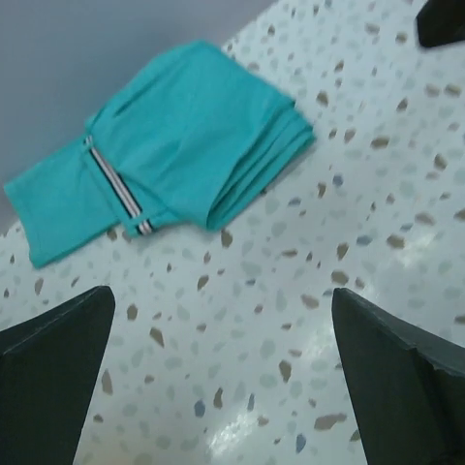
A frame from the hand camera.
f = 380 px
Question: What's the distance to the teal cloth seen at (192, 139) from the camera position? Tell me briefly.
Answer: 45.4cm from the camera.

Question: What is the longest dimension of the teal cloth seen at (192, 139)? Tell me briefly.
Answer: Looks like 36.1cm.

